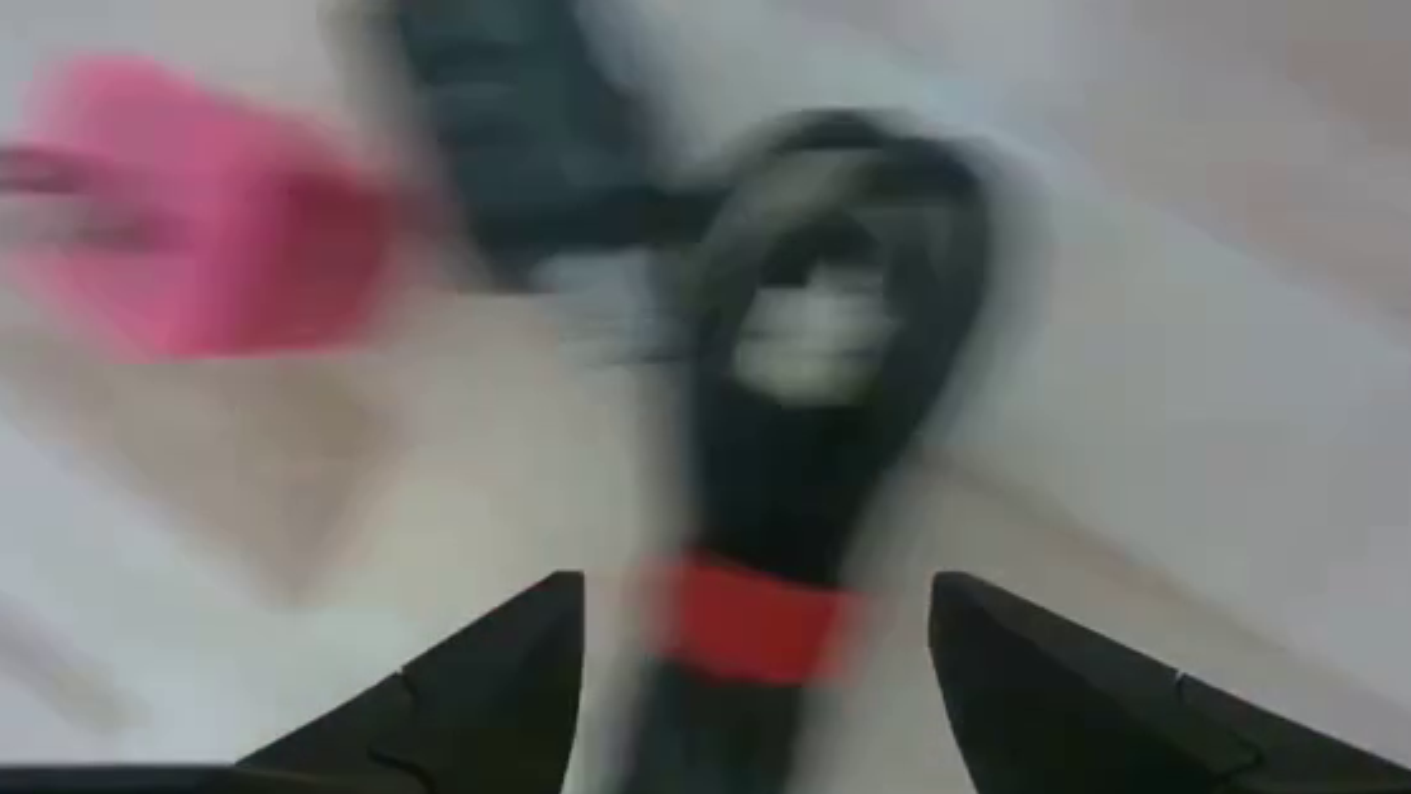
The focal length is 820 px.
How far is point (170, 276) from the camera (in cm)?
10.7
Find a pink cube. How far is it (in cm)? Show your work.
Position in the image: (251, 274)
Edges: (144, 355), (245, 104)
Apparent size = sqrt((245 - 144)^2 + (355 - 104)^2) = 271 px
Physical size: about 3.9 cm
Depth = focal length * physical size / apparent size = 820 * 3.9 / 271 = 11.8 cm
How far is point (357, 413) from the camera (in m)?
0.148
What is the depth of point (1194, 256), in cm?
11.2
